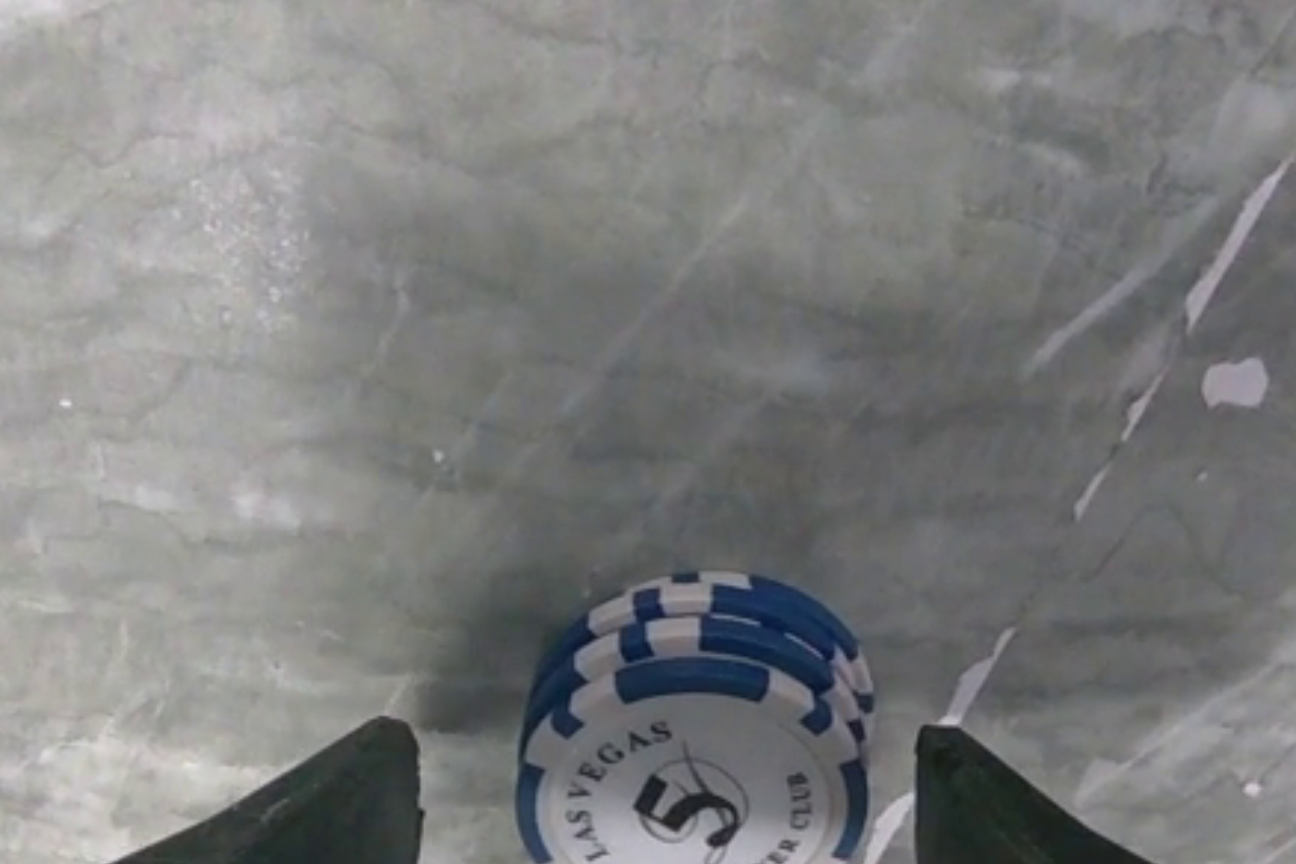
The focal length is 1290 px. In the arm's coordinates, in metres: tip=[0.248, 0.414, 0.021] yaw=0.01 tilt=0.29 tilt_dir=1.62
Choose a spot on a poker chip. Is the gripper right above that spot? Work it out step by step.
Poker chip: pixel (690, 800)
Spot straight below the gripper: (660, 741)
Offset right in the picture ≈ 0.004 m
Offset up in the picture ≈ 0.003 m
Picture right, in the arm's axes = (cos(yaw), sin(yaw)) = (cos(0.01), sin(0.01)) = (1.000, 0.010)
Picture up, in the arm's axes = (-sin(yaw), cos(yaw)) = (-0.010, 1.000)
Move = offset right × picture right + offset up × picture up = 0.004 × (1.000, 0.010) + 0.003 × (-0.010, 1.000) = (0.004, 0.003) m
Target = tip + move = (0.248, 0.414) + (0.004, 0.003) = (0.252, 0.417) m
Distance to move = √(0.004² + 0.003²) = 0.005 m
Lined up (within 0.02 m)? 0.005 < 0.02, so yes
